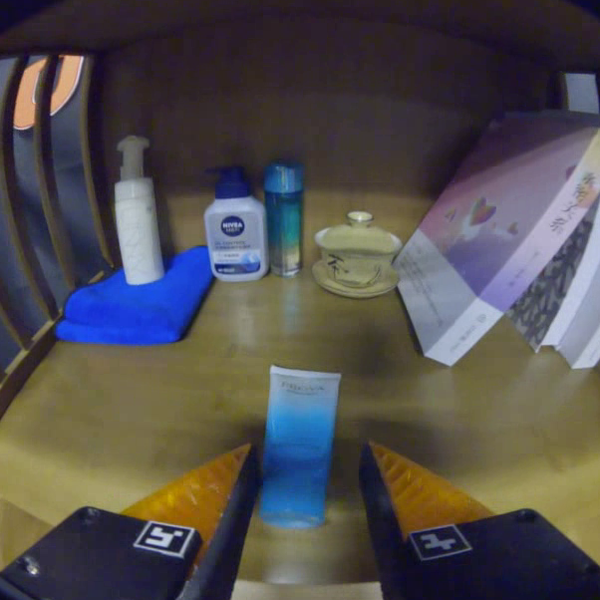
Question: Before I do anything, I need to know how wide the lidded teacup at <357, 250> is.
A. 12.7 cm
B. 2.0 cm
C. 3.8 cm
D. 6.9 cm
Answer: D

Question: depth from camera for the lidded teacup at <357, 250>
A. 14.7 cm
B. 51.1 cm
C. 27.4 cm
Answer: C

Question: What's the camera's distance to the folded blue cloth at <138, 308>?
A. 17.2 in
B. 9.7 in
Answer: B

